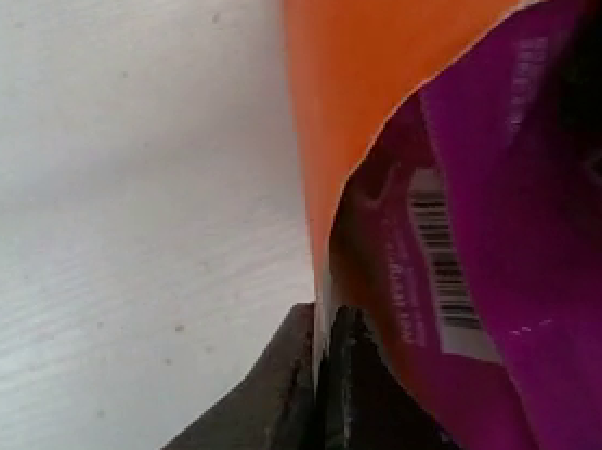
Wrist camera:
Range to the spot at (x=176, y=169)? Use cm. 36.3 centimeters
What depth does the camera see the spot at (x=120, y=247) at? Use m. 0.367 meters
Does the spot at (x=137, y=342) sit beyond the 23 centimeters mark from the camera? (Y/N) Y
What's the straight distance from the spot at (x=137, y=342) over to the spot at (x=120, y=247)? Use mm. 43 millimeters
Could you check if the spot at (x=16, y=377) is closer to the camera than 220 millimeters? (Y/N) N
